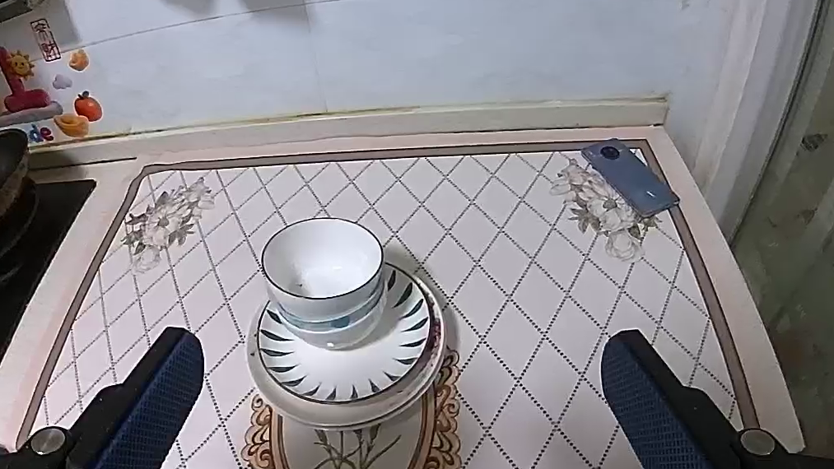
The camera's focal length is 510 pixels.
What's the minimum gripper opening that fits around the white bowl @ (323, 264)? The real-world width of the white bowl @ (323, 264) is close to 0.109 metres.
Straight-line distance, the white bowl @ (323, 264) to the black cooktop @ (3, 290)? Straight-line distance, the white bowl @ (323, 264) to the black cooktop @ (3, 290): 0.563 metres.
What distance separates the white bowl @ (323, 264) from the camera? By my estimate, the white bowl @ (323, 264) is 0.504 metres from the camera.
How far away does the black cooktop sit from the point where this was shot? From the viewpoint of this photo, the black cooktop is 0.605 metres away.
